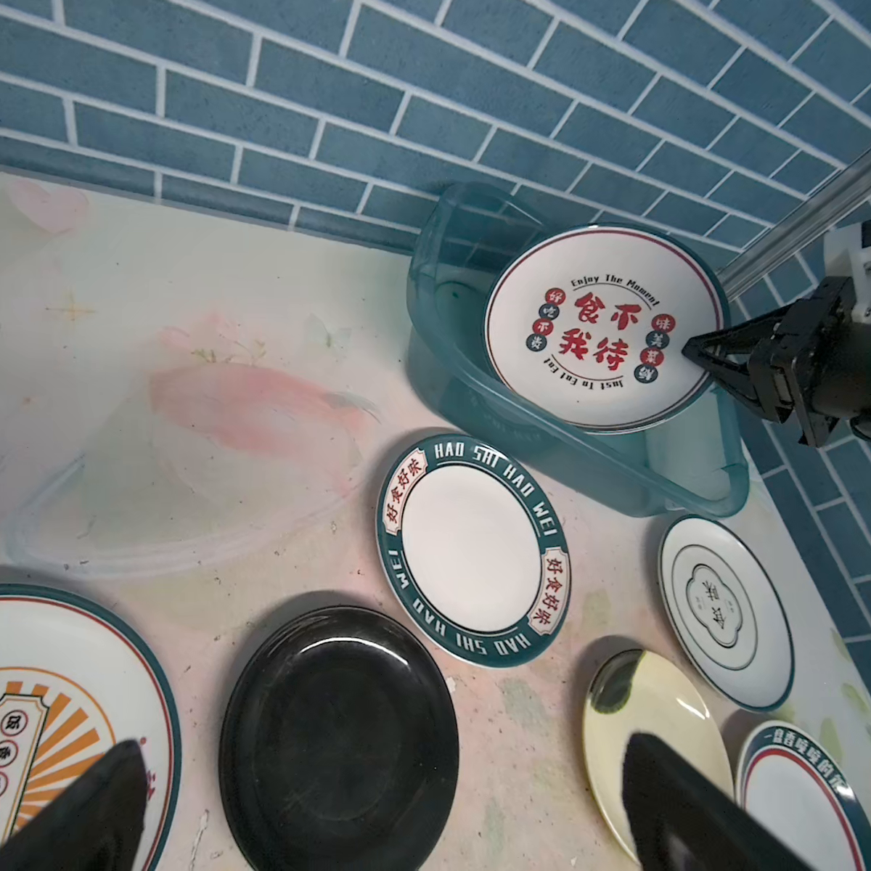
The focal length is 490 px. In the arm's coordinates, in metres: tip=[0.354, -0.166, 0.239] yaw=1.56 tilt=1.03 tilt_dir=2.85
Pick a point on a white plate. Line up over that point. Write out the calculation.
White plate: at (597, 306)
Spot straight below the gripper: (209, 764)
Offset right in the image ≈ 0.262 m
Offset up in the image ≈ 0.327 m
Image right, in the arm's axes = (cos(yaw), sin(yaw)) = (cos(1.56), sin(1.56)) = (0.011, 1.000)
Image up, in the arm's axes = (-sin(yaw), cos(yaw)) = (-1.000, 0.011)
Move = offset right * image right + offset up * image up = 0.262 * (0.011, 1.000) + 0.327 * (-1.000, 0.011) = (-0.324, 0.266) m
Target = tip + move = (0.354, -0.166) + (-0.324, 0.266) = (0.030, 0.100) m
Length of the move = sqrt((-0.324)^2 + 0.266^2) = 0.419 m
Lined up before moving (within 0.02 m)? 0.419 >= 0.02, so no
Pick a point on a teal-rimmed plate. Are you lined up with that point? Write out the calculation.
Teal-rimmed plate: at (471, 539)
Spot straight below the gripper: (209, 764)
Offset right in the image ≈ 0.186 m
Offset up in the image ≈ 0.151 m
Image right, in the arm's axes = (cos(yaw), sin(yaw)) = (cos(1.56), sin(1.56)) = (0.011, 1.000)
Image up, in the arm's axes = (-sin(yaw), cos(yaw)) = (-1.000, 0.011)
Move = offset right * image right + offset up * image up = 0.186 * (0.011, 1.000) + 0.151 * (-1.000, 0.011) = (-0.149, 0.188) m
Target = tip + move = (0.354, -0.166) + (-0.149, 0.188) = (0.205, 0.022) m
Length of the move = sqrt((-0.149)^2 + 0.188^2) = 0.240 m
Lined up (within 0.02 m)? 0.240 >= 0.02, so no
